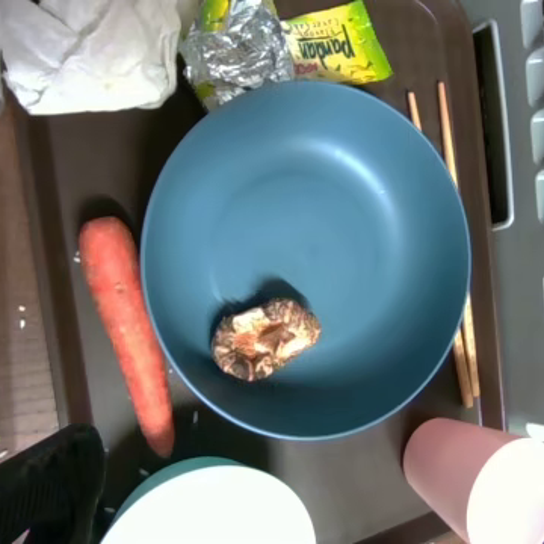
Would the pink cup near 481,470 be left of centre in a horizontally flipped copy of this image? Yes
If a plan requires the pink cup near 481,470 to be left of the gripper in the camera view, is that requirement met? No
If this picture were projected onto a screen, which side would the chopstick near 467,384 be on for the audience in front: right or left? Right
